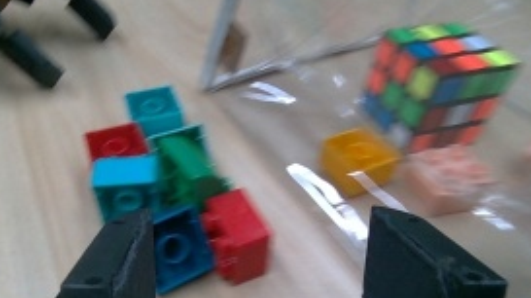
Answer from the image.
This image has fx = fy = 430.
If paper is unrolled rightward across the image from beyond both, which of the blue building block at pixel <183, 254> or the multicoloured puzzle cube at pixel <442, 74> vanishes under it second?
The multicoloured puzzle cube
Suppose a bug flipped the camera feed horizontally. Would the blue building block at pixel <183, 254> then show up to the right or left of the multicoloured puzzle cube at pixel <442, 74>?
Right
